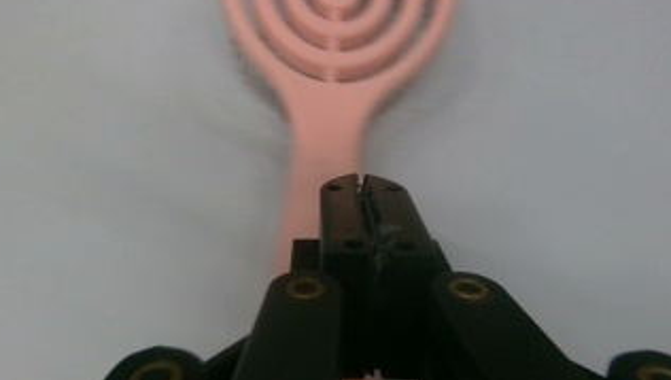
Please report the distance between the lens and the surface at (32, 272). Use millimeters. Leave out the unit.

127

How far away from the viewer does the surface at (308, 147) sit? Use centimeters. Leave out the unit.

12

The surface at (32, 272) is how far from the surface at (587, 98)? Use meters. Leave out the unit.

0.20

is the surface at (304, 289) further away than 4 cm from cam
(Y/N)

Y

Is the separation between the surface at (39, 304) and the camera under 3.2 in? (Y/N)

N

